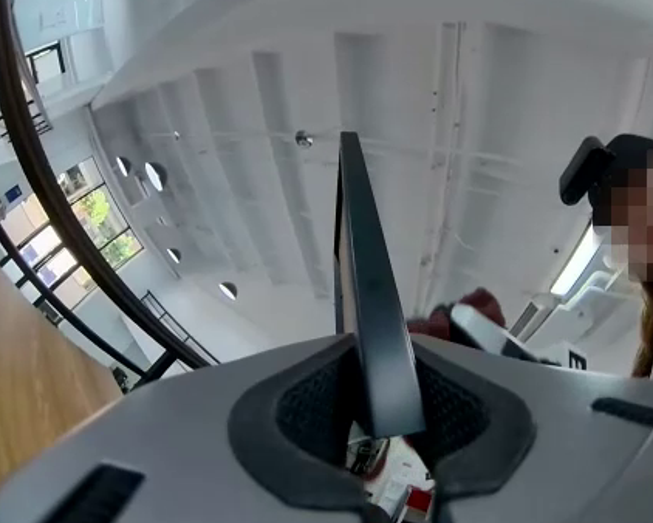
Of the spot at pixel [169, 240] and the spot at pixel [491, 140], the one in front from the camera's view is the spot at pixel [491, 140].
The range from the camera to the spot at pixel [169, 263] is 7.69 meters.
The spot at pixel [285, 98] and the spot at pixel [169, 263] sit about 7.14 meters from each other.
